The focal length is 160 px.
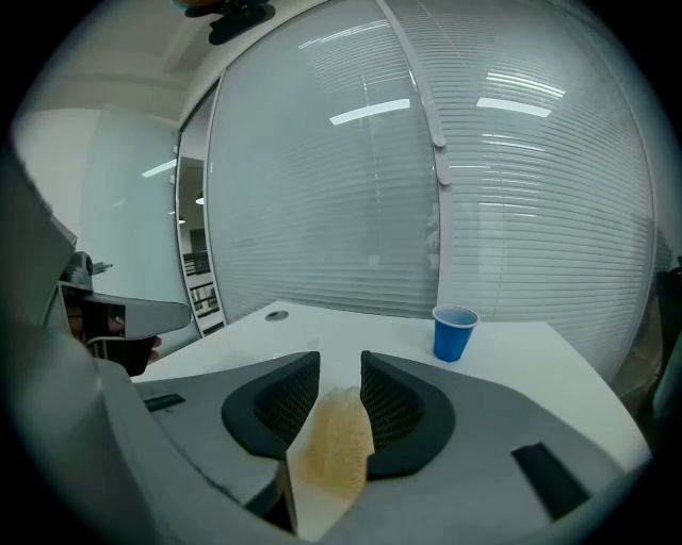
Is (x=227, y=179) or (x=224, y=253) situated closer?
(x=227, y=179)

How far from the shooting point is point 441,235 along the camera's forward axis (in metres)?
0.336

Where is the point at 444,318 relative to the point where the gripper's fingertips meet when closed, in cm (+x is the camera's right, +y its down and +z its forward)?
(17.4, 2.3, 12.1)

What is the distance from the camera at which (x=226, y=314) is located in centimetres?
84.7

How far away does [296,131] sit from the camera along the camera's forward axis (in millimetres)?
428

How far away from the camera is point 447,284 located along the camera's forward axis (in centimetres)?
35.2

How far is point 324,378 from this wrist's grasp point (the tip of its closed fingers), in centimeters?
14.7

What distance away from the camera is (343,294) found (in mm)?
482

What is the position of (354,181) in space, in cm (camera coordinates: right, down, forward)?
(3.4, -24.3, 39.8)

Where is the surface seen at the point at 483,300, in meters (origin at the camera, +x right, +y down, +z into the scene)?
(0.362, 0.075, 0.330)

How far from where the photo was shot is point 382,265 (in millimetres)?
418

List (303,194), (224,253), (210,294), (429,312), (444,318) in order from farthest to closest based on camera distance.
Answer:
(210,294), (224,253), (303,194), (429,312), (444,318)

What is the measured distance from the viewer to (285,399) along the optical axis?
2.51 inches

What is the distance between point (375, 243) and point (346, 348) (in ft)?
0.879

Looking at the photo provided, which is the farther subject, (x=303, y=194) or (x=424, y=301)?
(x=303, y=194)

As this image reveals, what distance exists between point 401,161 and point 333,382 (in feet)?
1.581

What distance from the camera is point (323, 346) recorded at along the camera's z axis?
0.282 m

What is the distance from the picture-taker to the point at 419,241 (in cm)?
36.8

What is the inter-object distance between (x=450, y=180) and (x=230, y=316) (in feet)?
3.800

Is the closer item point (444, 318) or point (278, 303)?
point (444, 318)

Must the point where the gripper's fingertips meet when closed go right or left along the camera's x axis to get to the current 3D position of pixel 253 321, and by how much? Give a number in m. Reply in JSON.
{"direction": "left", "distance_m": 0.228}

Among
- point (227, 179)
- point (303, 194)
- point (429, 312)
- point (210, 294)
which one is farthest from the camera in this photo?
point (210, 294)

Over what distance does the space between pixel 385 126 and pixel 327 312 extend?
52.3cm

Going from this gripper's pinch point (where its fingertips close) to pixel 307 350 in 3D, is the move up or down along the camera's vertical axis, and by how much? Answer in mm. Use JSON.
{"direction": "down", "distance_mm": 92}

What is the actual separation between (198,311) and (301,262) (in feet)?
6.604

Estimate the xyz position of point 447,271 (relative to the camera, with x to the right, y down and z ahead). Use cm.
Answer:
(25.4, 0.1, 34.8)

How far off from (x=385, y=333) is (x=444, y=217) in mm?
294
